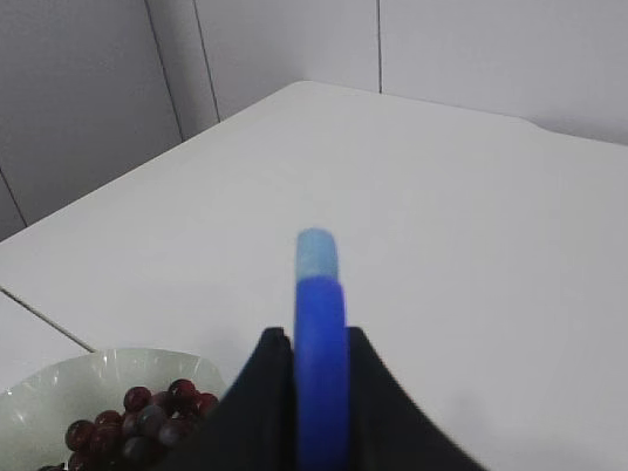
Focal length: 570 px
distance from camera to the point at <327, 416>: 8 centimetres
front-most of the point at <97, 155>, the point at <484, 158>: The point at <484, 158>
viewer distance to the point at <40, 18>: 98 centimetres
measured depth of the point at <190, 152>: 83 centimetres
